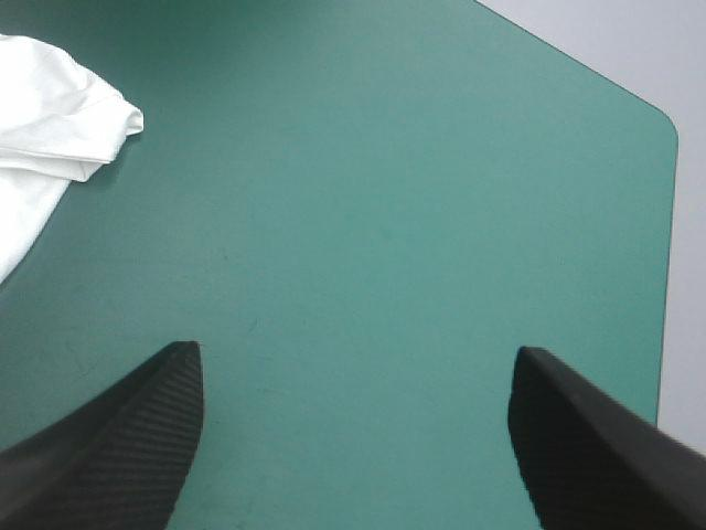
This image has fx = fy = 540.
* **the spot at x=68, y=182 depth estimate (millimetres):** 374
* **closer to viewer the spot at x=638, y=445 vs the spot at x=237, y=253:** spot at x=638, y=445
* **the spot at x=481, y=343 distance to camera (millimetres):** 451
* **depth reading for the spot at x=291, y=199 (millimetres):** 430
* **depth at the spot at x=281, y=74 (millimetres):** 462
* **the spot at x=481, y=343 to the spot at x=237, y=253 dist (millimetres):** 211
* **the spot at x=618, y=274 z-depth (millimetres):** 527
